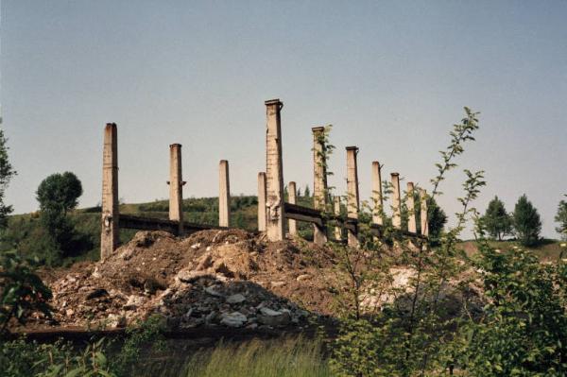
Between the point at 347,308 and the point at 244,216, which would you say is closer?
the point at 347,308

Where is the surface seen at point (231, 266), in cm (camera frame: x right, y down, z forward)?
(-125, 187, 1245)

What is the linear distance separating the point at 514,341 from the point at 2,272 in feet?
12.2

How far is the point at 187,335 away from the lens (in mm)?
9109

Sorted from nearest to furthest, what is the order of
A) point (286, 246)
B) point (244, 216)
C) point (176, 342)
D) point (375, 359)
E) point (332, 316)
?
point (375, 359) → point (176, 342) → point (332, 316) → point (286, 246) → point (244, 216)

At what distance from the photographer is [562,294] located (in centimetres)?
476

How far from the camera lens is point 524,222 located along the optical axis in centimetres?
4284

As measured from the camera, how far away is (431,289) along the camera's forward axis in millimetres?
4688

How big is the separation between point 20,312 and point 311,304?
27.7ft

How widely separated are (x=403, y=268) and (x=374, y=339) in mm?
11549

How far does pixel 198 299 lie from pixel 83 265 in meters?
5.15

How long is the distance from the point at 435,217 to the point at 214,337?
3080 cm

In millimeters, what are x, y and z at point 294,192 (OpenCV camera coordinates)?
(458, 159, 22031)

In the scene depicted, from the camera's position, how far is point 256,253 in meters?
13.0

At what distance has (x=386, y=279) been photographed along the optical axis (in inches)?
185

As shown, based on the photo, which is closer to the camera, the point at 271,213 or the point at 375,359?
the point at 375,359

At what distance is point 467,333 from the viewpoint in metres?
4.32

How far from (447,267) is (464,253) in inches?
10.4

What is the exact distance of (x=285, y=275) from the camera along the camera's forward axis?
40.5ft

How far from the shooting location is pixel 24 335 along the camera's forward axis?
514 centimetres

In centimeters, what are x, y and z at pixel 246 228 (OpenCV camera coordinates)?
(-219, 233, 3067)

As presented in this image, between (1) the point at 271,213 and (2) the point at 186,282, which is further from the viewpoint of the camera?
(1) the point at 271,213

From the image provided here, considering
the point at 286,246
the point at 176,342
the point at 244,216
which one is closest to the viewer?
the point at 176,342
